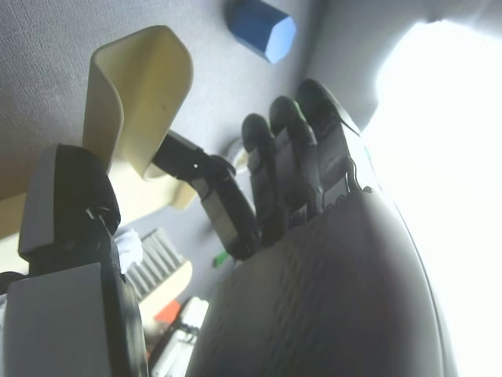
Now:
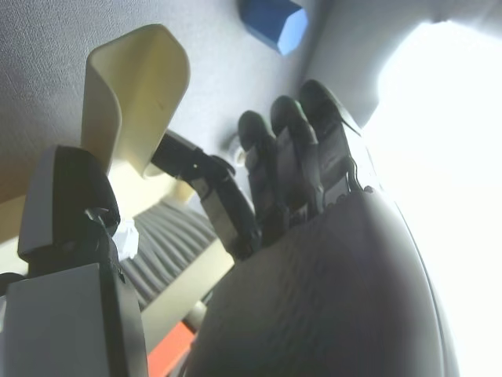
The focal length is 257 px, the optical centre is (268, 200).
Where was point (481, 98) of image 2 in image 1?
[481, 98]
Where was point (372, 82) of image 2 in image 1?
[370, 84]
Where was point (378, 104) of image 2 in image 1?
[377, 106]
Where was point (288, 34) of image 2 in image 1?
[276, 43]
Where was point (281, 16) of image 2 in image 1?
[268, 26]
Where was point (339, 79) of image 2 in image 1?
[337, 82]
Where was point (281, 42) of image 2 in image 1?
[268, 51]
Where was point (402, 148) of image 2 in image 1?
[404, 150]
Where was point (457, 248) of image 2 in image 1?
[464, 251]
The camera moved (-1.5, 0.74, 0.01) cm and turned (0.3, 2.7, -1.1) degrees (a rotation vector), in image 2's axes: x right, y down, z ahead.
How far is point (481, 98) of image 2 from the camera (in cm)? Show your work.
Match in image 1: (481, 98)
Lens distortion: small
With the camera's turn undone = (481, 98) rotated by (-0.3, -2.7, 1.1) degrees = (463, 107)
Parallax in x = 463 − 481 = -18 px
Pixels from centre = 463 − 268 = 195 px
Depth = (focal length × move right − pixels from centre × move ahead) ÷ parallax = (257 × (-1.5) − 195 × 0.01) ÷ (-18) = (-385.5 − 1.95) ÷ (-18) = -387.45 ÷ (-18) = 21.5 cm
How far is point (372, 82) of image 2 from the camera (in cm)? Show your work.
Match in image 1: (370, 84)
Lens distortion: small
With the camera's turn undone = (370, 84) rotated by (-0.3, -2.7, 1.1) degrees = (358, 89)
Parallax in x = 358 − 372 = -14 px
Pixels from centre = 358 − 268 = 90 px
Depth = (focal length × move right − pixels from centre × move ahead) ÷ parallax = (257 × (-1.5) − 90 × 0.01) ÷ (-14) = (-385.5 − 0.9) ÷ (-14) = -386.4 ÷ (-14) = 27.6 cm
